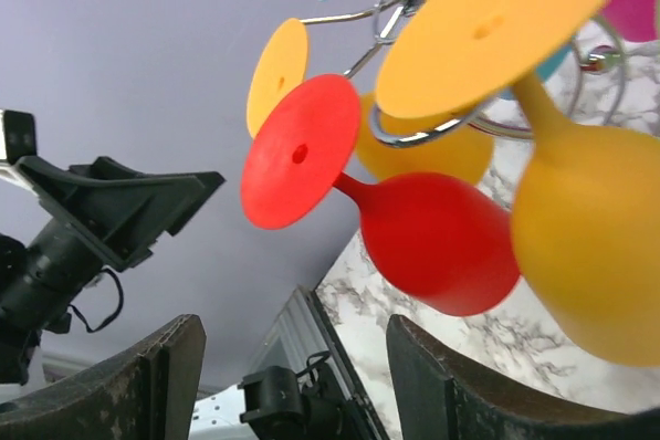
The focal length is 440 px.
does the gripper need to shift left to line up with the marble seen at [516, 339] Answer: No.
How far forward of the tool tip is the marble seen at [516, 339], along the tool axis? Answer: 149 mm.
